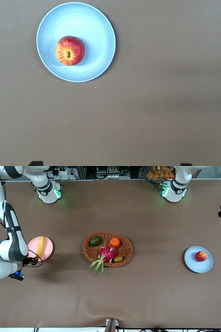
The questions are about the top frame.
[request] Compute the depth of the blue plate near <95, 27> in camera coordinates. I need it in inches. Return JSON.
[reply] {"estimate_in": 23.4}
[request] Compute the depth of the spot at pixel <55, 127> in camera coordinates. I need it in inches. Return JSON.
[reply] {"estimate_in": 26.1}
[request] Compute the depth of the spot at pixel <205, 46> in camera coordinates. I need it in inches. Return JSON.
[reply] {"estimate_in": 23.8}
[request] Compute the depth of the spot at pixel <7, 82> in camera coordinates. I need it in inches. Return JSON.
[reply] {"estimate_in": 25.2}
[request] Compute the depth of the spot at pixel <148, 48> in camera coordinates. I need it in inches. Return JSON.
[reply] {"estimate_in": 24.0}
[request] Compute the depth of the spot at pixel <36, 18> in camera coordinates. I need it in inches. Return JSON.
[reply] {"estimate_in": 23.8}
